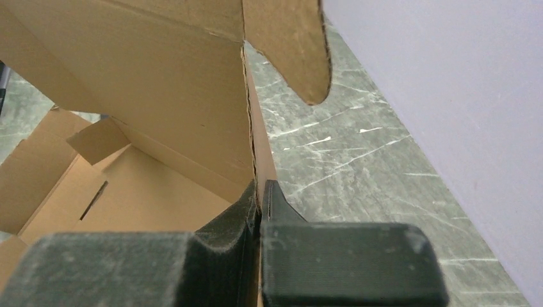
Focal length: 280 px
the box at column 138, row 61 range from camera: 16 centimeters
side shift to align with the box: 7 centimeters left
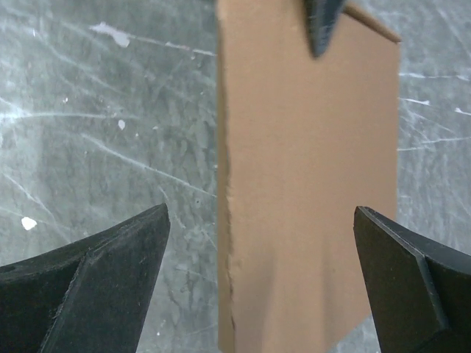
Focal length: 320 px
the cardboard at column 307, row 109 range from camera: 20 centimeters
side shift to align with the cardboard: 3 centimeters right
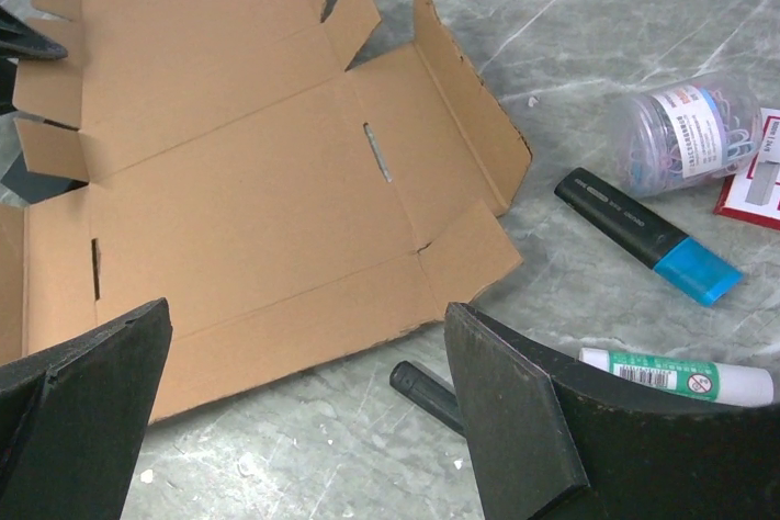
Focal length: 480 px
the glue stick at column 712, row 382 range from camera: 23 centimeters
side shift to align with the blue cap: 20 centimeters right
